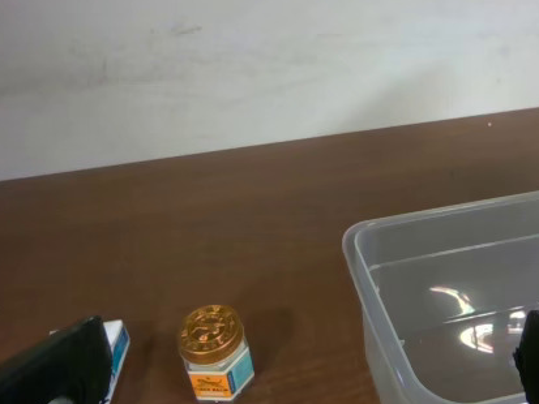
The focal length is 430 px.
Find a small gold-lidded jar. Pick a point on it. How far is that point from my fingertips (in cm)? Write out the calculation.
Where the fingertips would meet: at (314, 336), depth ≈ 9.5 cm
Small gold-lidded jar: at (214, 348), depth ≈ 25.1 cm
Ahead = object depth - fingertip depth = 25.1 - 9.5 = 15.6 cm
Right of the fingertips ≈ -6.1 cm
Down from the fingertips ≈ 6.3 cm
Total distance = sqrt(ahead^2 + right^2 + down^2) = sqrt(15.6^2 + (-6.1)^2 + 6.3^2) = 17.9 cm
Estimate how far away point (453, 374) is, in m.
0.27
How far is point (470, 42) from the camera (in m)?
0.61
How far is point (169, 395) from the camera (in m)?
0.28
